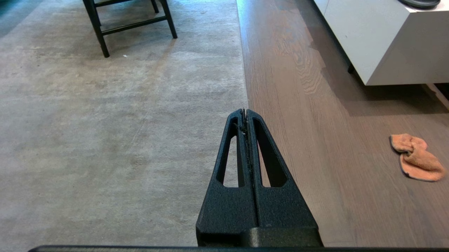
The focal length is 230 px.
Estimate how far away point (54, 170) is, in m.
0.832
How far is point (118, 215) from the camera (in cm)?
74.0
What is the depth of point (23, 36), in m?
1.417
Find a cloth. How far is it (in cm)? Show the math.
Location: (415, 158)
Endpoints: (400, 134), (430, 181)
Size in the image = √((430 − 400)² + (181 − 134)²) = 56 px
Physical size ≈ 19.6 cm
Distance = focal length × physical size ÷ size in the image = 230 × 19.6 ÷ 56 = 80.5 cm
